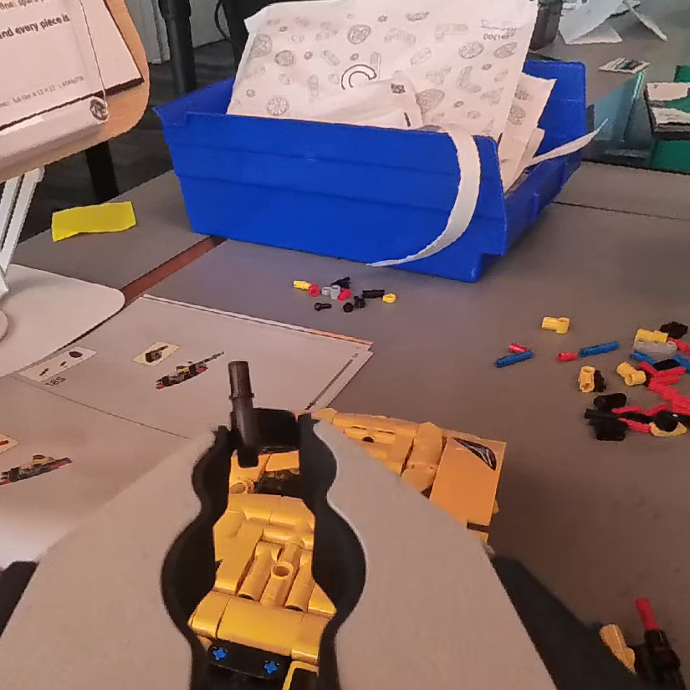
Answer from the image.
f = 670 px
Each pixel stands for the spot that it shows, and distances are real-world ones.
The point at <28, 672> and the point at <563, 637> sit about 2.5 inches from each other.
The point at <646, 121> lies at roughly 33.8 inches from the camera.
The straight-line distance between the point at <563, 462> and the point at <564, 55> is 39.2 inches.
Measured point to point, the point at <3, 4> and the point at <370, 529> are 16.7 inches apart.
